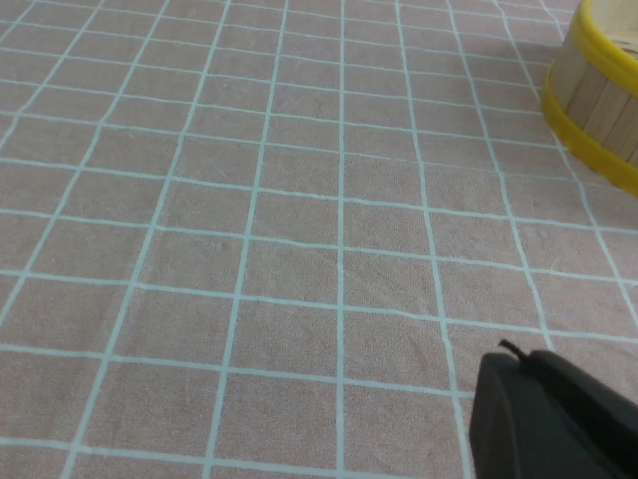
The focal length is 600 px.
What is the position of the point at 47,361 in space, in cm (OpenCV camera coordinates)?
(-11.1, 5.0, 23.9)

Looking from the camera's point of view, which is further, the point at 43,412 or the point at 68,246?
the point at 68,246

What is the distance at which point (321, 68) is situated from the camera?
458mm

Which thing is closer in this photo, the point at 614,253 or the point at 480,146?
the point at 614,253

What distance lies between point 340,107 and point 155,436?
26.8 centimetres

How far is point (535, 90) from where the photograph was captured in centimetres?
47.9

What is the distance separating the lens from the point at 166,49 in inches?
17.44

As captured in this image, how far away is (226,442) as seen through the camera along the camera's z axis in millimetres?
227

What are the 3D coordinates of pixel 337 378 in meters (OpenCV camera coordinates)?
(0.008, 0.060, 0.257)

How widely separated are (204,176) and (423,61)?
0.235 metres

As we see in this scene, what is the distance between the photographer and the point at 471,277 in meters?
0.315

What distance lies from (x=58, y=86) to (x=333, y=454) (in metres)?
0.297

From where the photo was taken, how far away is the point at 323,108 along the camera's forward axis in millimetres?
416

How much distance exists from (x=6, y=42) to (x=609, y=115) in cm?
40.4

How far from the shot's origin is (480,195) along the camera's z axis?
14.55 inches

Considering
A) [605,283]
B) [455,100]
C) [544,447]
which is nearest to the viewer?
[544,447]

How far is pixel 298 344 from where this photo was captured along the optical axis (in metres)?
0.266

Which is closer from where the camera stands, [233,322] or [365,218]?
[233,322]

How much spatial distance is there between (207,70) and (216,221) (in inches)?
6.30

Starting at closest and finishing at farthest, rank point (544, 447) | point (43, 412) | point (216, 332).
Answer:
1. point (544, 447)
2. point (43, 412)
3. point (216, 332)

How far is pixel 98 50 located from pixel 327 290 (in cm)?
26.4

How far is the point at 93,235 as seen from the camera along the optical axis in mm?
295

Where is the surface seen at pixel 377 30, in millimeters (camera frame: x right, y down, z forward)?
(50, -179, 521)
